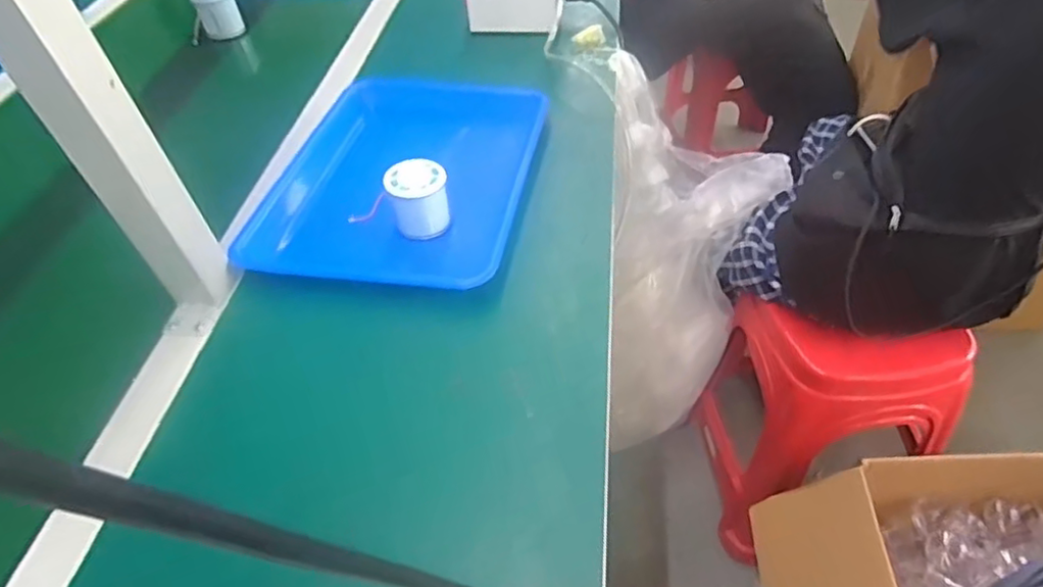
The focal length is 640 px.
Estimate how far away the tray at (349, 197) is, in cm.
68.2
